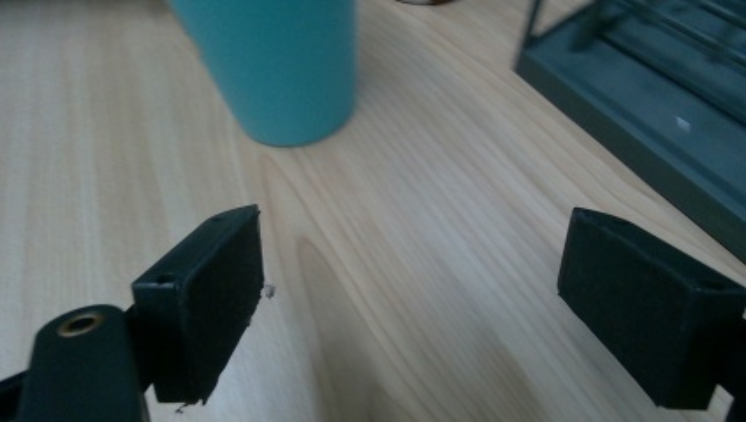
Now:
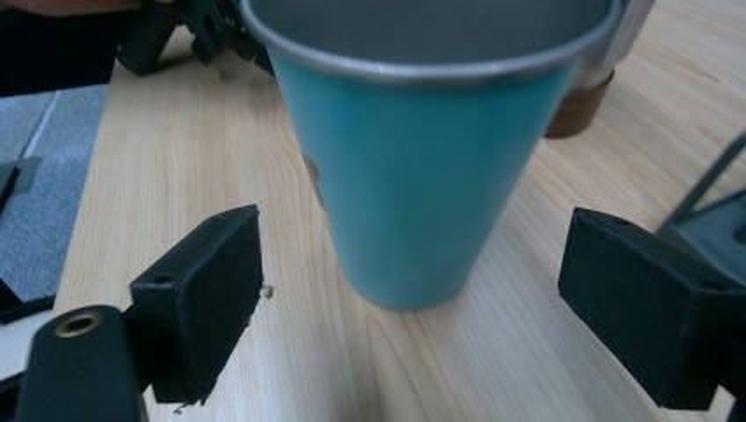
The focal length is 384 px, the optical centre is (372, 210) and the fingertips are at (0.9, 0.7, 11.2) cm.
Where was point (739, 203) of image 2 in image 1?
[575, 22]
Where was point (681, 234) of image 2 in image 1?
[533, 57]
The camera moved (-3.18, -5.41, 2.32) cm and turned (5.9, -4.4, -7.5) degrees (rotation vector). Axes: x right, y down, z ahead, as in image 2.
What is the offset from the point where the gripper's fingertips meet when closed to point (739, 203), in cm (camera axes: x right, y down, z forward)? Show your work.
Match in image 1: (575, 22)
Lens distortion: small
With the camera's turn undone = (575, 22) rotated by (-5.9, 4.4, 7.5) degrees = (626, 91)
Disparity in x = 626 - 739 = -113 px
Pixels from centre = 626 - 372 = 254 px
Depth = (focal length · move right - pixels from centre · move ahead) / disparity = (384 · (-3.18) - 254 · 2.32) / (-113) = (-1221.12 - 589.28) / (-113) = -1810.4 / (-113) = 16.0 cm
Right of the camera ≈ 15.5 cm
Down from the camera ≈ -0.3 cm
Offset = (right, down, depth) - fingertips = (15.5, -0.3, 16.0) - (0.9, 0.7, 11.2) = (14.6, -1.0, 4.8) cm
Between the fingers? no
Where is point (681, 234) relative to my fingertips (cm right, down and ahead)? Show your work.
Match in image 1: (533, 57)
Lens distortion: small
With the camera's turn undone = (533, 57) rotated by (-5.9, 4.4, 7.5) degrees = (579, 120)
Disparity in y = 120 - 234 = -114 px
Pixels from centre = 120 - 210 = -90 px
Depth = (focal length · move down - pixels from centre · move ahead) / disparity = (384 · (-5.41) - (-90) · 2.32) / (-114) = (-2077.44 - (-208.8)) / (-114) = -1868.64 / (-114) = 16.4 cm
Right of the camera ≈ 13.4 cm
Down from the camera ≈ 1.0 cm
Offset = (right, down, depth) - fingertips = (13.4, 1.0, 16.4) - (0.9, 0.7, 11.2) = (12.5, 0.3, 5.2) cm
Between the fingers? no
